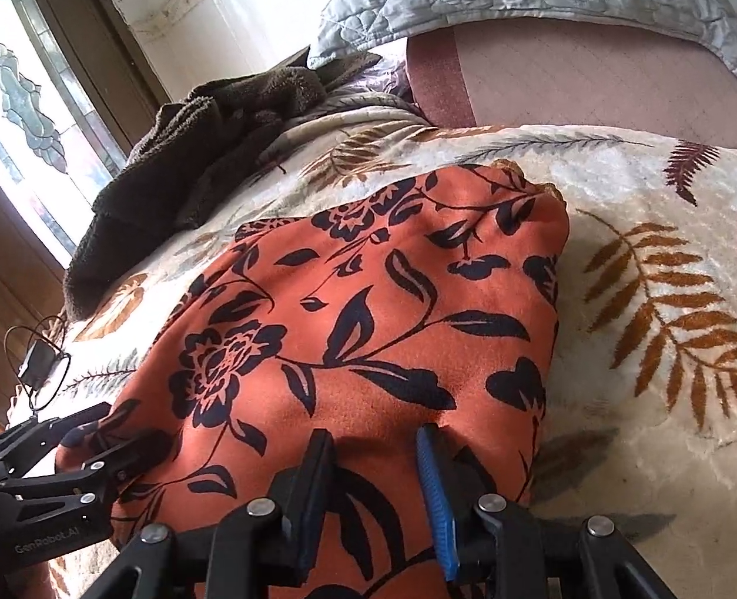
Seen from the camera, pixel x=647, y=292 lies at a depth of 16.7 cm.
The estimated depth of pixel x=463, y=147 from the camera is 37.0 cm.
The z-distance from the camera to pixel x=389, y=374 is 12.3 cm.
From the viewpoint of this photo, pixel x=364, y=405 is 11.7 cm away.
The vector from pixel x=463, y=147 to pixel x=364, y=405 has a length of 34.4 cm.
